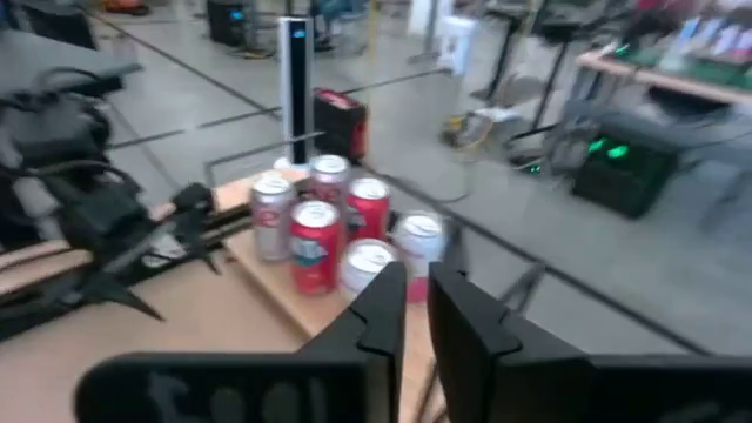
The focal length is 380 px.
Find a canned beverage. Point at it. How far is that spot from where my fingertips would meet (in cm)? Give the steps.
Where the fingertips would meet: at (418, 278), depth ≈ 10.9 cm
Canned beverage: at (317, 236), depth ≈ 46.5 cm
Forward = object depth − fingertip depth = 46.5 − 10.9 = 35.6 cm
Right of the fingertips ≈ -8.8 cm
Down from the fingertips ≈ 1.0 cm
Total distance = √(forward² + right² + down²) = √(35.6² + (-8.8)² + 1.0²) = 36.7 cm
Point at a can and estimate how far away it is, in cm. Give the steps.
Position in the image: (369, 189)
Edge pixels: (348, 208), (389, 208)
Size in pixels = 389 − 348 = 41 px
Actual size ≈ 5.8 cm
Depth = focal length × actual size / size in pixels = 380 × 5.8 / 41 = 53.8 cm
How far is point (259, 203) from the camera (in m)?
0.51
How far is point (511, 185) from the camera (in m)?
2.81
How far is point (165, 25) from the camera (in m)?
5.12
